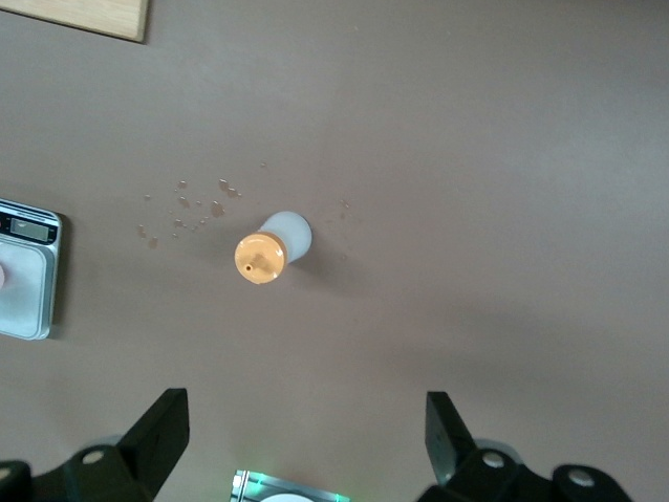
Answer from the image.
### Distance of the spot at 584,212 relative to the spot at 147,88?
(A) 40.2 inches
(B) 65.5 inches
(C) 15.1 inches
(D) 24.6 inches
(D) 24.6 inches

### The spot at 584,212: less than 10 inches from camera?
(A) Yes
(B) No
(B) No

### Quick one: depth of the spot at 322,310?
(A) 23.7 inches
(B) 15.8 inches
(A) 23.7 inches

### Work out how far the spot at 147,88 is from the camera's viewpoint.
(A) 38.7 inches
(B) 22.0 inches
(B) 22.0 inches

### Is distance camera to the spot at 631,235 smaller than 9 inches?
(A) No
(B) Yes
(A) No

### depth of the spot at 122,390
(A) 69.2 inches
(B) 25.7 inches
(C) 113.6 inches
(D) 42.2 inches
(B) 25.7 inches

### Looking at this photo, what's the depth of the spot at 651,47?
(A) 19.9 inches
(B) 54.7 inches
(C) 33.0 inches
(A) 19.9 inches

